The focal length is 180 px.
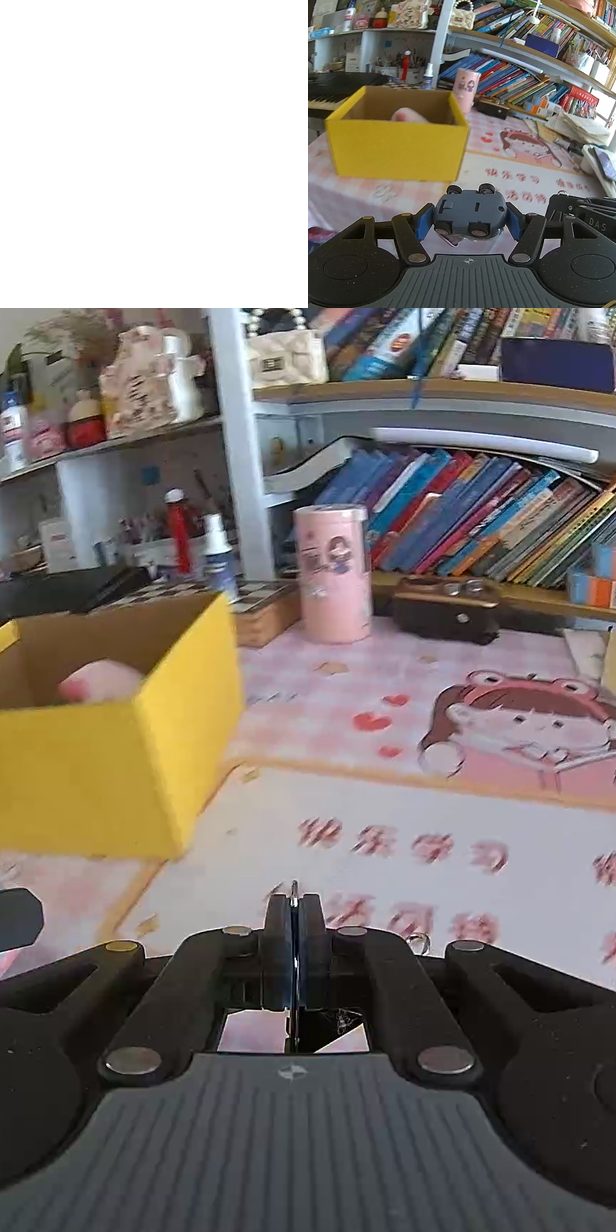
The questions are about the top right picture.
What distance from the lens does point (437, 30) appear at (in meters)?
0.569

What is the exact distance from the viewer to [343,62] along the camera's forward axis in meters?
0.756

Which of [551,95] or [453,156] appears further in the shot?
[551,95]

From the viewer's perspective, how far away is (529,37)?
59.8 cm

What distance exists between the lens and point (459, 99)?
2.004ft

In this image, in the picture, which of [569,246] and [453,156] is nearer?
[569,246]

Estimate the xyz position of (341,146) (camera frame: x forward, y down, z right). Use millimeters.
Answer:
(237, -15, -195)

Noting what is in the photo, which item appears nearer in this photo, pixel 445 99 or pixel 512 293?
pixel 512 293

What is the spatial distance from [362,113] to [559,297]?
1.565ft

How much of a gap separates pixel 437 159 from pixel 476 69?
0.589 metres

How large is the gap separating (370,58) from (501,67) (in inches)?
26.79

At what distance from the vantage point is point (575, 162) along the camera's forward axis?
0.523 m

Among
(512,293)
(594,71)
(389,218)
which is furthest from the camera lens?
(594,71)

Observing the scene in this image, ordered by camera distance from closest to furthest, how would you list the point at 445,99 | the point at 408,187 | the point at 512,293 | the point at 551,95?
the point at 512,293, the point at 408,187, the point at 445,99, the point at 551,95

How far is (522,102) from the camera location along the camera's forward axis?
2.575 feet

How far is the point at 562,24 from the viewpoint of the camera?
550 mm

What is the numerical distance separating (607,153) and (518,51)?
22.41 inches

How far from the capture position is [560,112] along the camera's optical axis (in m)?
0.754

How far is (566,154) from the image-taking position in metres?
0.553

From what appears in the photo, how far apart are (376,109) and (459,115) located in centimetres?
24.1

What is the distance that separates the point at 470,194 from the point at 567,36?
87.7 cm

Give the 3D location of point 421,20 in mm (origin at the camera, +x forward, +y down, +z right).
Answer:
(535, -524, -163)

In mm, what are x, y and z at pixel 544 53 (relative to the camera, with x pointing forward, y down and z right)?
(601, -431, 341)
